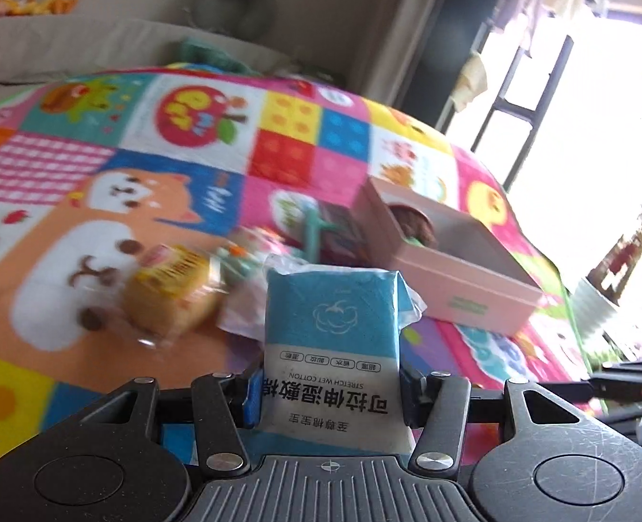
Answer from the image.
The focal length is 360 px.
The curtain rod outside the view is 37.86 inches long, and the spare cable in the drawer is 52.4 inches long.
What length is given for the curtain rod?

The curtain rod is given as 37.86 inches long.

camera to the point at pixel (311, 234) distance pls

Estimated at 34.6 centimetres.

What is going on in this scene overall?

A dark gripper holds a small blue and white packet in front of a brightly coloured, cartoon-patterned surface. Behind the packet are a pink open box and some items in clear wrapping. Bright light comes in at the upper right, where a dark ladder-like frame stands.

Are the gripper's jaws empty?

No, they are holding a packet.

